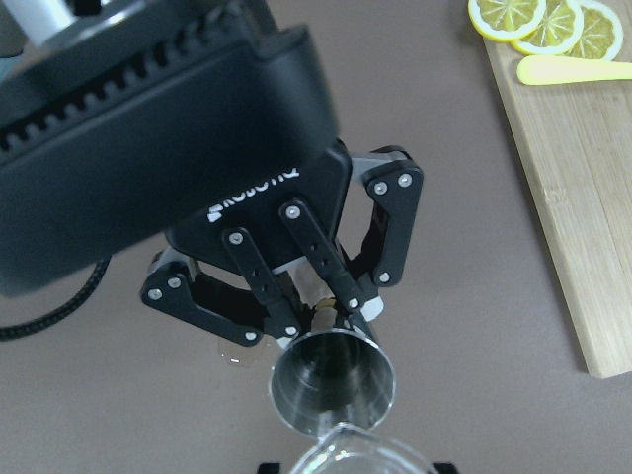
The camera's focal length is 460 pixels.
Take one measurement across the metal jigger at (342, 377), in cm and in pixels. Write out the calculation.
Actual size ~ 4.6 cm
Opposite edges: (278, 411), (385, 356)
Size in the image = sqrt((385 - 278)**2 + (411 - 356)**2) = 120 px
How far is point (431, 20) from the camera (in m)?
0.386
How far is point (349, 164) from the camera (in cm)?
17.9
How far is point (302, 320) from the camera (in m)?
0.210
